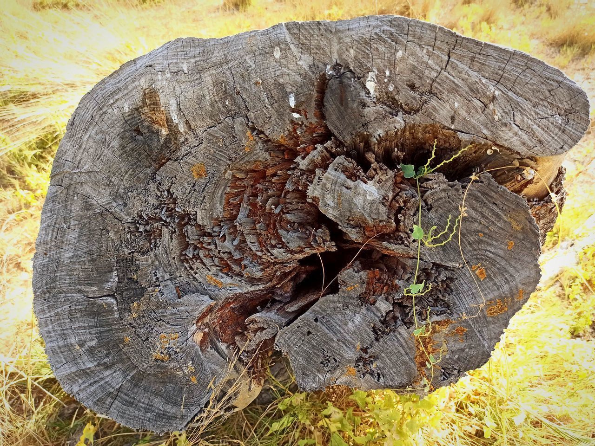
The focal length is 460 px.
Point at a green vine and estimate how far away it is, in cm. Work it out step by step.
Position in the image: (429, 243)
Edges: (425, 388), (434, 140)
Size in pixels = √((434 − 425)² + (388 − 140)²) = 248 px
Physical size ≈ 32.0 cm
Depth = focal length × physical size / size in pixels = 460 × 32.0 / 248 = 59.4 cm
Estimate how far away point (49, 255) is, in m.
0.636
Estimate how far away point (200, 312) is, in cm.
67.8
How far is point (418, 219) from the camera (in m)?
0.596
